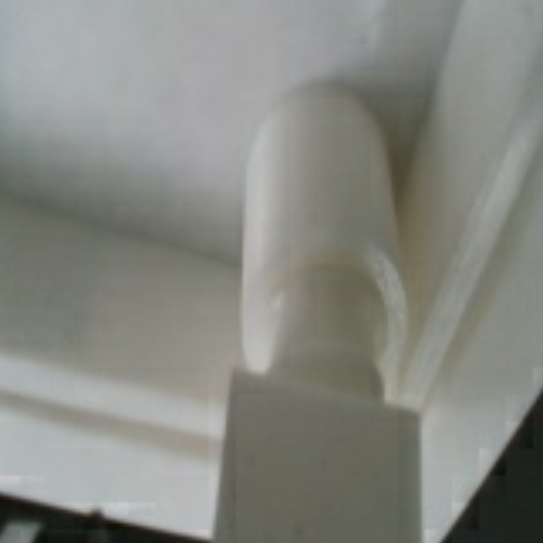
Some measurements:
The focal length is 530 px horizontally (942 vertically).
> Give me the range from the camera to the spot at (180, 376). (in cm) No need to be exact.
11 centimeters
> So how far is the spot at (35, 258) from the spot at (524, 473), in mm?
156 millimeters
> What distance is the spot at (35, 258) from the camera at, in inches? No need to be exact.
5 inches
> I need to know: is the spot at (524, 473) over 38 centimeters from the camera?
nope
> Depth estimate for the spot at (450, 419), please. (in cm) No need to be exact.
12 centimeters
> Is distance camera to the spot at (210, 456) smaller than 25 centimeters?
yep
